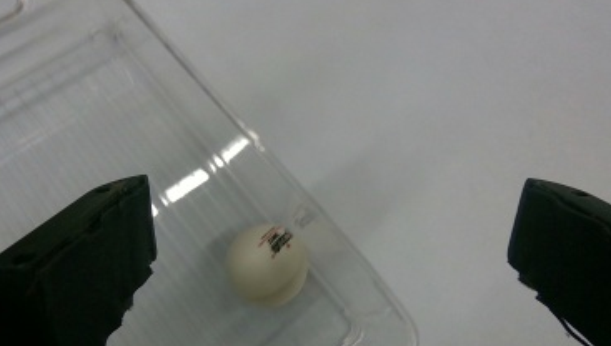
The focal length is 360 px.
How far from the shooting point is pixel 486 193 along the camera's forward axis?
230 millimetres

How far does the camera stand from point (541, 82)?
0.858 feet

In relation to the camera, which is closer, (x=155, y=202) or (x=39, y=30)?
(x=155, y=202)

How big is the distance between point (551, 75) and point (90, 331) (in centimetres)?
31.2

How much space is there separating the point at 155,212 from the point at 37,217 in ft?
0.21

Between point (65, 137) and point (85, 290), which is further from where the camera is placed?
point (65, 137)

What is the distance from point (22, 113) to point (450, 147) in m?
0.27

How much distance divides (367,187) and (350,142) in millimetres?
31

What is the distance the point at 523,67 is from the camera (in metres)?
0.26

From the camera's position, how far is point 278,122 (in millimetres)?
230

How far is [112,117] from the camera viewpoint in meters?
0.22

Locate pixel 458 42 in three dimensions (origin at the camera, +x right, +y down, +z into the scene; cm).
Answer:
(11.1, -9.5, 26.5)

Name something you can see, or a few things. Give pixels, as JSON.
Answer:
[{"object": "clear plastic tray", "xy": [70, 108]}]

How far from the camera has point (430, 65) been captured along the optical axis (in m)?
0.26

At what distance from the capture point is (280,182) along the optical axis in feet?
0.71

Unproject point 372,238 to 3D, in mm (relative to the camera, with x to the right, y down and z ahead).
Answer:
(39, 39, 213)

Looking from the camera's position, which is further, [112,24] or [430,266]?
[112,24]

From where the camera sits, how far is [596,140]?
0.25 meters
